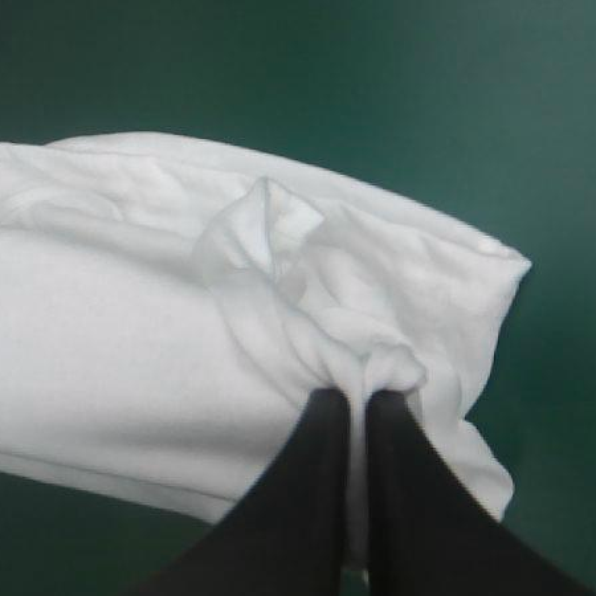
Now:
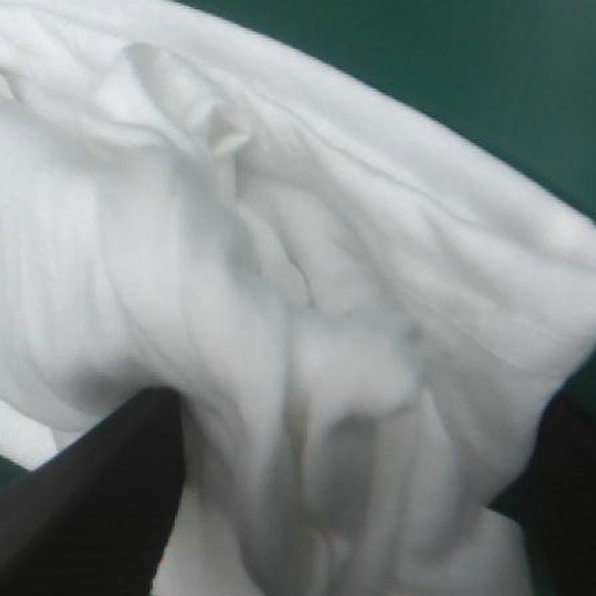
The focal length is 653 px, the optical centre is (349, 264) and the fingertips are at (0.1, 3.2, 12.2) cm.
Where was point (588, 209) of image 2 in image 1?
[497, 235]
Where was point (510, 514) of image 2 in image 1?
[476, 423]
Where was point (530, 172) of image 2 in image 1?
[468, 221]
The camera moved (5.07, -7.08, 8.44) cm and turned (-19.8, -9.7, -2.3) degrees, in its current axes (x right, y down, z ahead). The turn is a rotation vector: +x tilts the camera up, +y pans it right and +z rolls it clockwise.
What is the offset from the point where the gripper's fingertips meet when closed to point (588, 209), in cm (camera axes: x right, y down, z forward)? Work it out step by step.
In image 1: (497, 235)
Lens distortion: small
Without the rotation = (497, 235) rotated by (19.8, 9.7, 2.3) degrees = (644, -4)
Shift in y = -4 − 209 = -213 px
Pixels from centre = -4 − 264 = -268 px
Depth = (focal length × move down − pixels from centre × move ahead) / shift = (653 × (-7.08) − (-268) × 8.44) / (-213) = (-4623.24 − (-2261.92)) / (-213) = -2361.32 / (-213) = 11.1 cm
Right of the camera = (x − centre x) × depth / focal length = (588 − 349) × 11.1 / 653 = 4.1 cm
Down from the camera = (y − centre y) × depth / focal length = (209 − 264) × 11.1 / 653 = -0.9 cm
From the fingertips = (right, down, depth) − fingertips = (4.1, -0.9, 11.1) − (0.1, 3.2, 12.2) = (4.0, -4.1, -1.1) cm
Between the fingers? no
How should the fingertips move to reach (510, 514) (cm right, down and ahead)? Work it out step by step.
In image 1: (476, 423)
Lens distortion: small
Without the rotation = (476, 423) rotated by (19.8, 9.7, 2.3) degrees = (590, 203)
Shift in y = 203 − 514 = -311 px
Pixels from centre = 203 − 264 = -61 px
Depth = (focal length × move down − pixels from centre × move ahead) / shift = (653 × (-7.08) − (-61) × 8.44) / (-311) = (-4623.24 − (-514.84)) / (-311) = -4108.4 / (-311) = 13.2 cm
Right of the camera = (x − centre x) × depth / focal length = (510 − 349) × 13.2 / 653 = 3.3 cm
Down from the camera = (y − centre y) × depth / focal length = (514 − 264) × 13.2 / 653 = 5.1 cm
From the fingertips = (right, down, depth) − fingertips = (3.3, 5.1, 13.2) − (0.1, 3.2, 12.2) = (3.2, 1.9, 1.0) cm
Between the fingers? no
